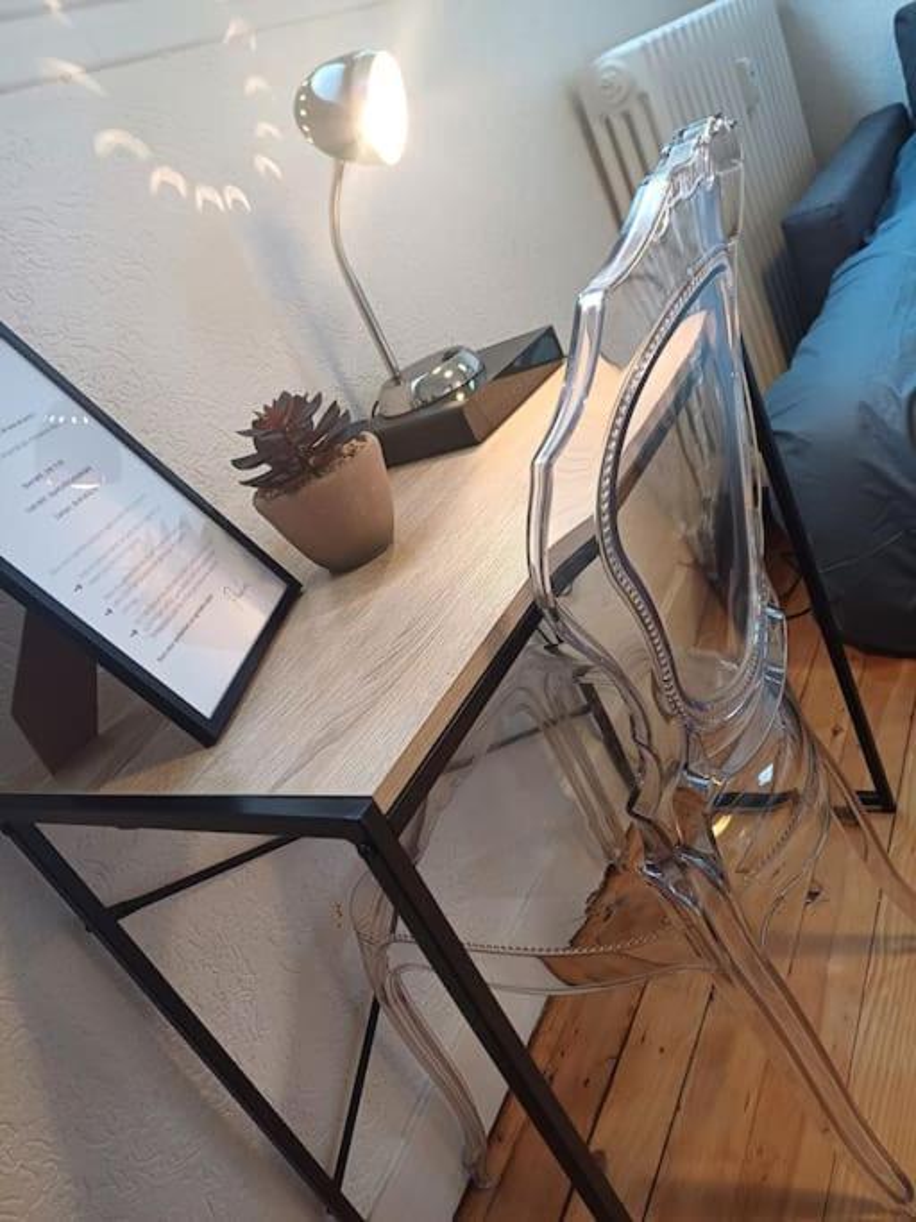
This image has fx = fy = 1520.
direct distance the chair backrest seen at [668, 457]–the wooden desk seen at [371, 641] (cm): 28
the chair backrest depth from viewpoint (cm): 114
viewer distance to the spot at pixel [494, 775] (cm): 154
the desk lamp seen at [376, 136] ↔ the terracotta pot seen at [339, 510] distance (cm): 41
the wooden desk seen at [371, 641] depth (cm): 124
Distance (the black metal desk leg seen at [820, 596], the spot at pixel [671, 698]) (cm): 56
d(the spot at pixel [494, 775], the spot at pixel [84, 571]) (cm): 51
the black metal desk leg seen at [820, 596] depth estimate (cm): 169
